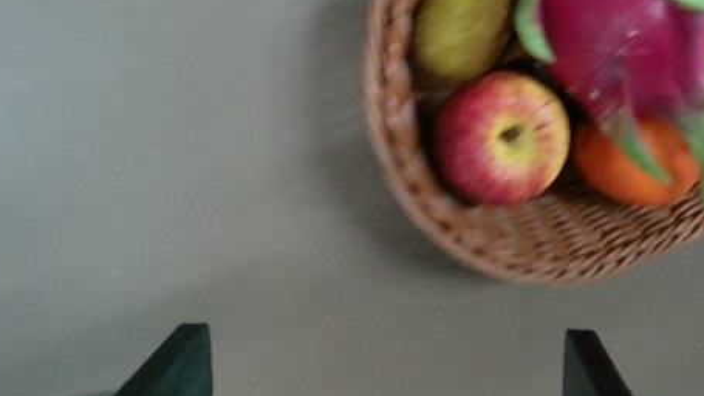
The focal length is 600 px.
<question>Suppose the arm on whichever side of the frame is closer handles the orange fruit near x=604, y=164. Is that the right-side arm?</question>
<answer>Yes</answer>
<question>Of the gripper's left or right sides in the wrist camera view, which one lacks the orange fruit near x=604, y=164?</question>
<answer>Left</answer>
